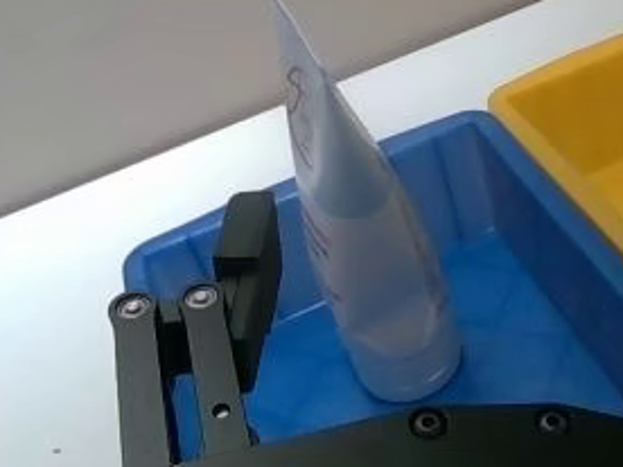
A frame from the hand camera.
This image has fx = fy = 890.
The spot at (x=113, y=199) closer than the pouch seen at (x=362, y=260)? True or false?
false

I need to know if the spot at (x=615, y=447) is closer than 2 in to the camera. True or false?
false

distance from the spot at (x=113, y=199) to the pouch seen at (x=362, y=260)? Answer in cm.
The distance is about 27.1 cm.

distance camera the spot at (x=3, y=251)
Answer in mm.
Depth: 506 mm.

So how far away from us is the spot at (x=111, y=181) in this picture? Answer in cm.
The depth is 53.7 cm.

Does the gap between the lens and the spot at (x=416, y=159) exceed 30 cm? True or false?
true

